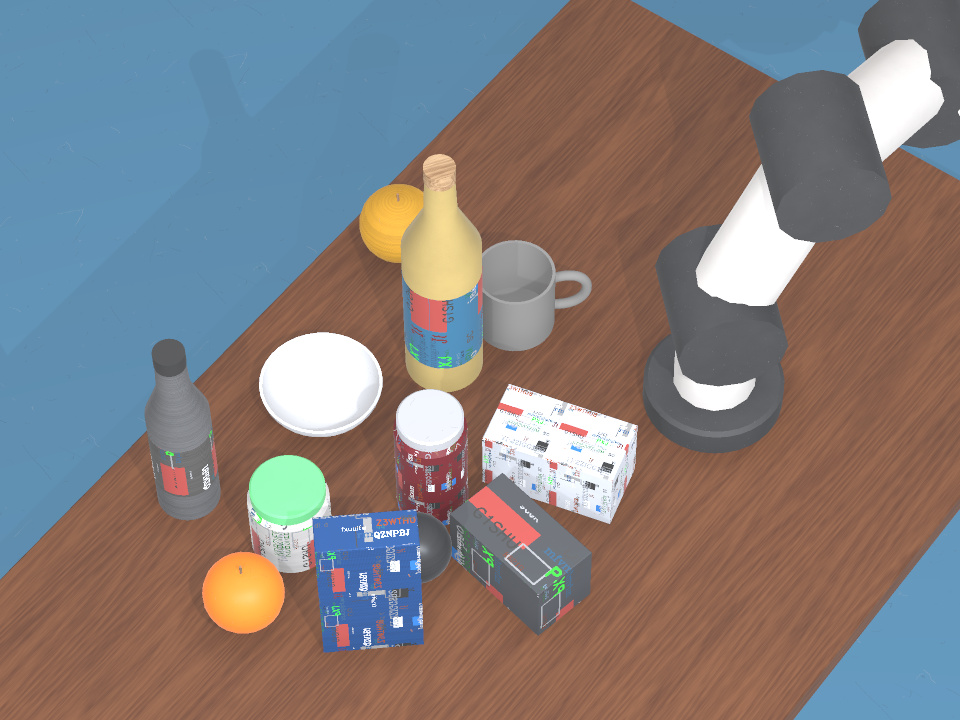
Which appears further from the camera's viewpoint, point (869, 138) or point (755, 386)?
point (755, 386)

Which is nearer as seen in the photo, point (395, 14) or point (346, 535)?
point (346, 535)

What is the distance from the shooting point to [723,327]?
287.4 centimetres

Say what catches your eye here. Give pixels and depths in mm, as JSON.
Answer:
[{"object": "box", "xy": [560, 452], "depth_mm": 2939}, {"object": "bowl", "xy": [320, 384], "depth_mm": 3072}]

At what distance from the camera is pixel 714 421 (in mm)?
3006

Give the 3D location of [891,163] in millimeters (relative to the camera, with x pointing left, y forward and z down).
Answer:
(-422, 3234, -202)

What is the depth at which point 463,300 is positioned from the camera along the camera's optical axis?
2.958m

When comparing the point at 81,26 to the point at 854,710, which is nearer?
the point at 854,710

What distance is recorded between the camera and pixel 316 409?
3.055 meters

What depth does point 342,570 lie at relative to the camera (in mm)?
2788

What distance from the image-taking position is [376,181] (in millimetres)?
4164

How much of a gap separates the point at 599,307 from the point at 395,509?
1.017ft

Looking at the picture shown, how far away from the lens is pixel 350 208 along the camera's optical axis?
4138 mm

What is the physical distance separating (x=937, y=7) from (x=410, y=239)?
0.534 m

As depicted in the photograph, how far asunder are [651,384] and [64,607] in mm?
598

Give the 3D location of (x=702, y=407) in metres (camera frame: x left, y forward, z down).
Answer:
(-0.213, 3.014, 0.045)

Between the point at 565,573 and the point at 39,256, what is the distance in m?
1.430

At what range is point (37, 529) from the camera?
3.850 m
